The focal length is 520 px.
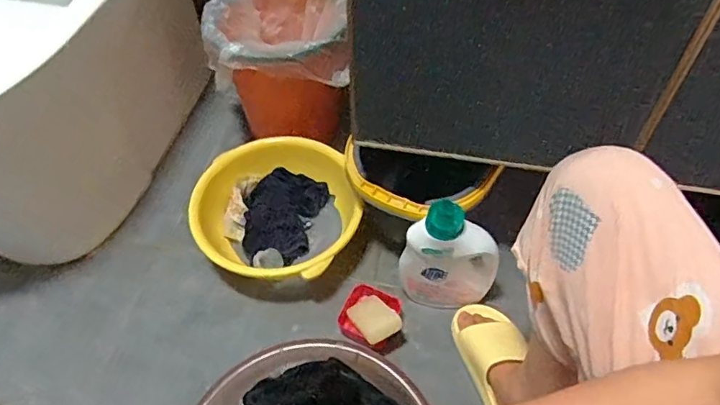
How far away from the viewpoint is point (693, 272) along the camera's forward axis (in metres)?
0.44

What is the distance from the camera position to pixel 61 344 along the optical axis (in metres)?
0.88

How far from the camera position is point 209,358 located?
2.792ft

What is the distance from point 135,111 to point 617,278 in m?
0.89

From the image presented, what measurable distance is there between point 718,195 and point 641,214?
380 millimetres

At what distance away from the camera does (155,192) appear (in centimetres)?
105.3

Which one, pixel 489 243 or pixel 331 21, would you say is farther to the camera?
pixel 331 21

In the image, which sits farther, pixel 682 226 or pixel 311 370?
pixel 311 370

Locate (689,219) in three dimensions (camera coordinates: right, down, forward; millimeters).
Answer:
(281, 15, 447)

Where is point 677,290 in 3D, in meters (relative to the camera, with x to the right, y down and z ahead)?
(0.264, 0.073, 0.436)

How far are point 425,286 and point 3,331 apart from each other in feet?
2.37

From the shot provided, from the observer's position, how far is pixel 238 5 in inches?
38.30

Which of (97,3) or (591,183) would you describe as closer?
(591,183)

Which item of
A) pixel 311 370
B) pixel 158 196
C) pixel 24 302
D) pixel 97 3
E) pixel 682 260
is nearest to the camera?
pixel 682 260

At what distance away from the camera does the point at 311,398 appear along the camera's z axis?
712mm

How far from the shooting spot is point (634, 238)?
453 mm

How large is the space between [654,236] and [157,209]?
2.840 ft

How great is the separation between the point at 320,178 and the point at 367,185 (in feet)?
0.65

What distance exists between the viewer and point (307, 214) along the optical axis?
3.232 feet

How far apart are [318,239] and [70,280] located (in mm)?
452

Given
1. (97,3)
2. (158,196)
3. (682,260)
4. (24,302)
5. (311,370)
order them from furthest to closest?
(158,196) > (24,302) > (97,3) > (311,370) > (682,260)

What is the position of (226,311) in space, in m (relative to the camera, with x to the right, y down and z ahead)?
(-0.226, 0.183, 0.885)

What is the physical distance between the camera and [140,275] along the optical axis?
93.8cm
